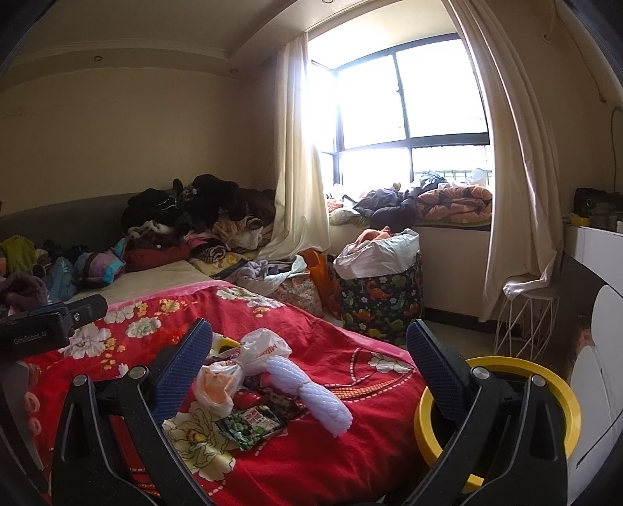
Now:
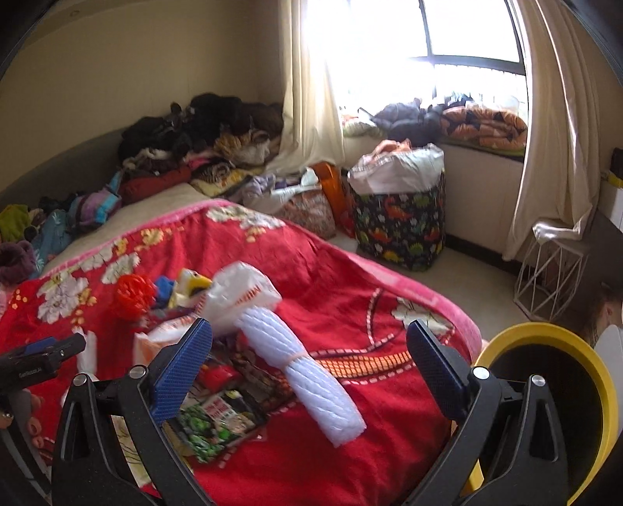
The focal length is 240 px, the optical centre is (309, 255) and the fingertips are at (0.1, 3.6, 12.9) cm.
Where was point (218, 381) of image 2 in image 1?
[251, 401]
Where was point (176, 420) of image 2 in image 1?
[225, 424]
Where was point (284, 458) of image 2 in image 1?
[300, 447]
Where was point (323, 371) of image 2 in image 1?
[325, 389]
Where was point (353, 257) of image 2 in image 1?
[339, 328]
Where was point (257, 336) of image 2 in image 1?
[279, 370]
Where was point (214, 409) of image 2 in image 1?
[251, 416]
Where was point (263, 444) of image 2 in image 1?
[285, 438]
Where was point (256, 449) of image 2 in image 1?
[281, 441]
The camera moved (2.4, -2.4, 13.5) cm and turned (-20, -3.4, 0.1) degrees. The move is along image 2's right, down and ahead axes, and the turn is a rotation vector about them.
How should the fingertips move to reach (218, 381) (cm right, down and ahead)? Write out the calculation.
In image 1: (251, 401)
Lens distortion: too large to triangulate
Depth ≈ 18.0 cm
Right of the camera ≈ -8.2 cm
Down from the camera ≈ 11.2 cm
From the fingertips = (right, down, depth) - fingertips = (-8.2, 11.2, 18.0) - (0.1, 3.6, 12.9) = (-8.3, 7.6, 5.1) cm
Between the fingers? no
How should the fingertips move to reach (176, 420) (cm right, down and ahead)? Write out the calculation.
In image 1: (225, 424)
Lens distortion: noticeable, but triangulation still works here
Without the rotation = (225, 424) rotated by (20, 3.4, -0.1) degrees = (252, 318)
Parallax in y = 318 - 420 = -102 px
Pixels from centre = 318 - 255 = 63 px
Depth = (focal length · move down - pixels from centre · move ahead) / parallax = (240 · (-2.4) - 63 · 13.5) / (-102) = (-576 - 850.5) / (-102) = -1426.5 / (-102) = 14.0 cm
Right of the camera ≈ -11.1 cm
Down from the camera ≈ 13.7 cm
From the fingertips = (right, down, depth) - fingertips = (-11.1, 13.7, 14.0) - (0.1, 3.6, 12.9) = (-11.2, 10.1, 1.1) cm
Between the fingers? no
